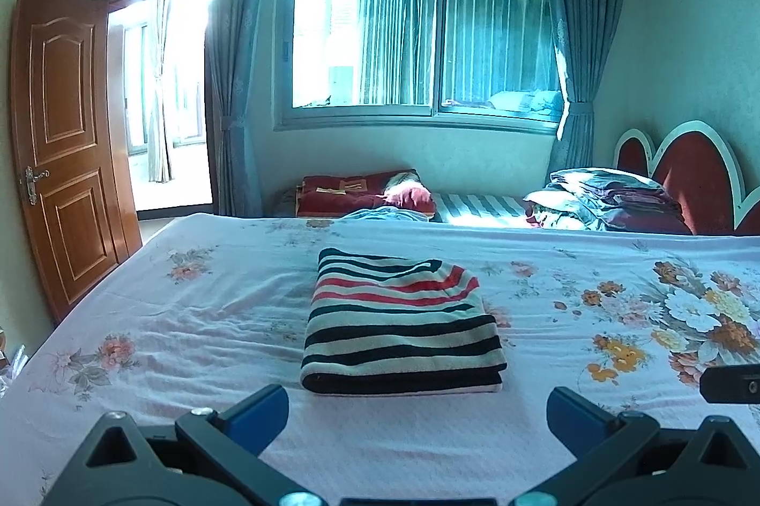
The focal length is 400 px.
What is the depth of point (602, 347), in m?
0.52
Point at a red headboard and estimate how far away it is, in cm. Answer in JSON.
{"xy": [695, 164], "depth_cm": 150.9}
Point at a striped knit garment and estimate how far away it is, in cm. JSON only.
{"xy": [394, 326], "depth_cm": 45.7}
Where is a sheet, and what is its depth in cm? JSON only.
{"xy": [623, 319], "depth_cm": 58.7}
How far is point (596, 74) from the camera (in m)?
1.92
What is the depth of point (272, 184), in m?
2.08
